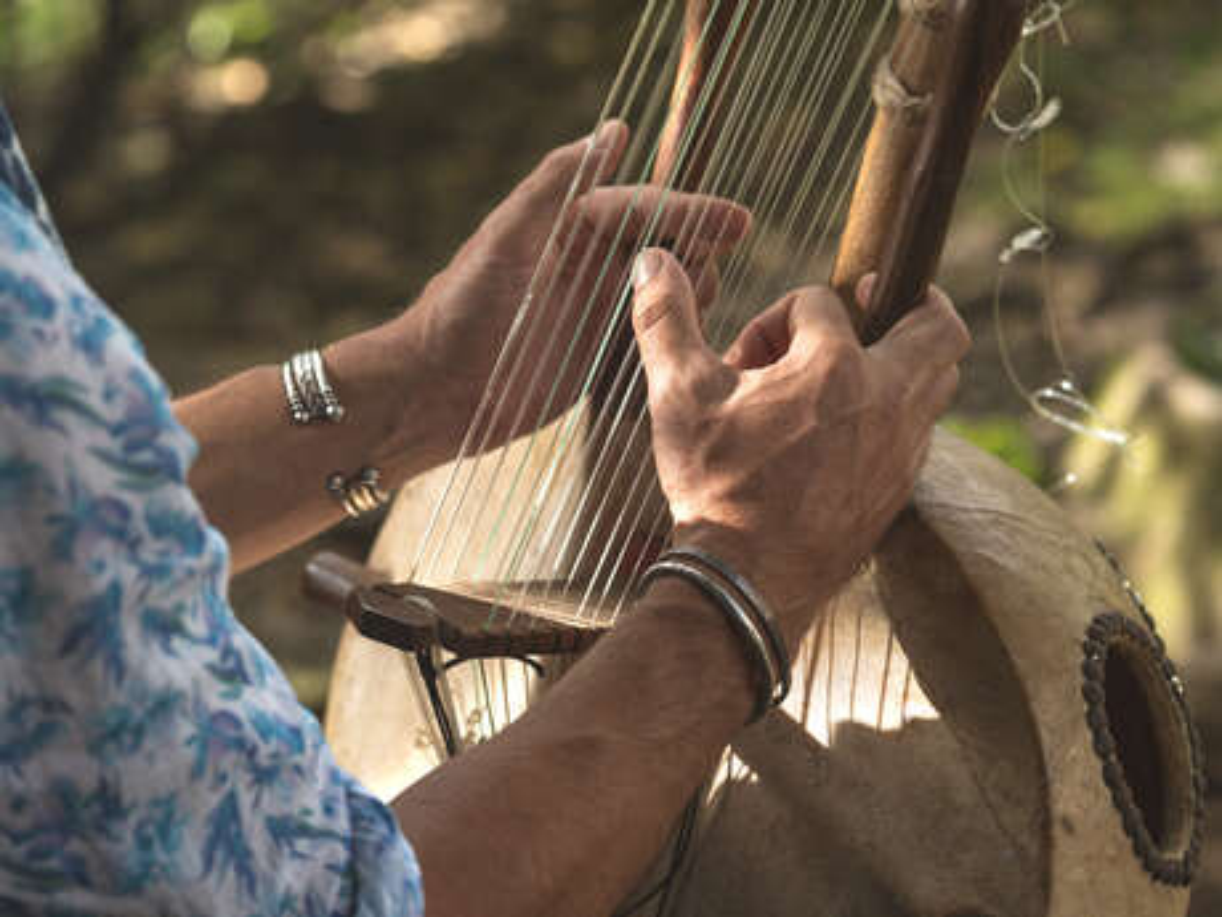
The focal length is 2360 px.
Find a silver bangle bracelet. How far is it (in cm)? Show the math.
Position in the image: (734, 620)
Edges: (676, 559), (777, 703)
Size in pixels = √((777 - 676)² + (703 - 559)²) = 176 px
True size ≈ 6.0 cm
Depth = focal length × true size / size in pixels = 2360 × 6.0 / 176 = 80.5 cm
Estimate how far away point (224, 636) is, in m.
0.69
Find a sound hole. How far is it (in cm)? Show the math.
Position in the image: (1146, 745)
Edges: (1111, 615), (1180, 883)
Size in pixels = √((1180 - 1111)² + (883 - 615)²) = 277 px
True size ≈ 11.0 cm
Depth = focal length × true size / size in pixels = 2360 × 11.0 / 277 = 93.7 cm
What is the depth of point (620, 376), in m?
0.93
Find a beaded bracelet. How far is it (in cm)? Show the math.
Position in the image: (309, 389)
Edges: (296, 354), (328, 421)
Size in pixels = √((328 - 296)² + (421 - 354)²) = 74 px
True size ≈ 3.3 cm
Depth = focal length × true size / size in pixels = 2360 × 3.3 / 74 = 105.2 cm
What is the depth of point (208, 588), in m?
0.69
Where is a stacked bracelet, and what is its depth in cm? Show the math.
Position in the image: (737, 617)
Edges: (681, 548), (787, 695)
Size in pixels = √((787 - 681)² + (695 - 548)²) = 181 px
True size ≈ 6.2 cm
Depth = focal length × true size / size in pixels = 2360 × 6.2 / 181 = 80.8 cm
